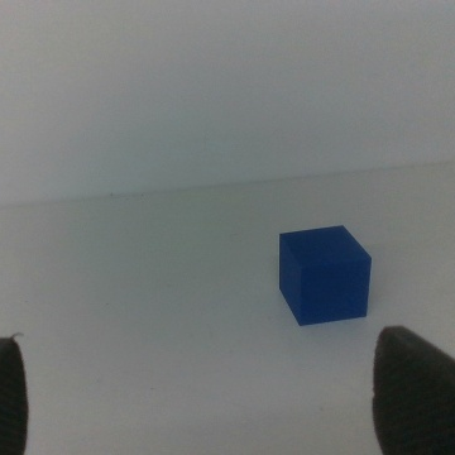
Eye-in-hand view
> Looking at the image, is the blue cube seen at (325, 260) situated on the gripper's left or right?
right
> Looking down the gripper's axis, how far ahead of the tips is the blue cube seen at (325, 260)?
That'd be 252 millimetres.
